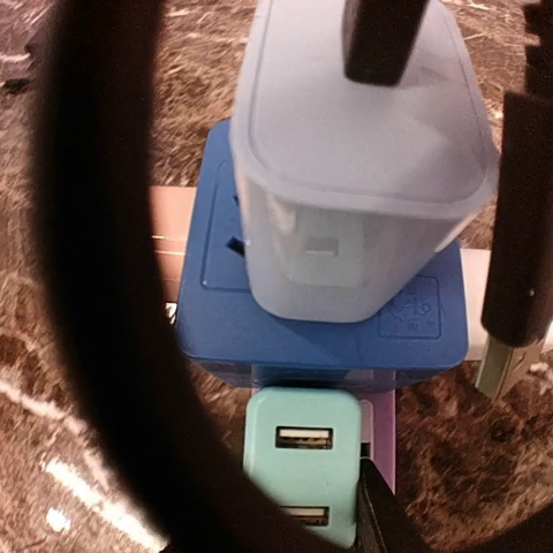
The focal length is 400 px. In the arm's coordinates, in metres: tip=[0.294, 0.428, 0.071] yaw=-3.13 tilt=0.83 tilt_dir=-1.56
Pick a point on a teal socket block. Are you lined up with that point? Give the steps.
Teal socket block: pixel (303, 431)
Spot straight below the gripper: (298, 477)
Offset right in the picture ≈ 0.001 m
Offset up in the picture ≈ 0.013 m
Picture right, in the arm's axes = (cos(yaw), sin(yaw)) = (cos(-3.13), sin(-3.13)) = (-1.000, -0.012)
Picture up, in the arm's axes = (-sin(yaw), cos(yaw)) = (0.012, -1.000)
Move = offset right × picture right + offset up × picture up = 0.001 × (-1.000, -0.012) + 0.013 × (0.012, -1.000) = (-0.001, -0.013) m
New position = tip + move = (0.294, 0.428) + (-0.001, -0.013) = (0.293, 0.415) m
Distance to move = √((-0.001)² + (-0.013)²) = 0.013 m
Lined up (within 0.02 m)? 0.013 < 0.02, so yes
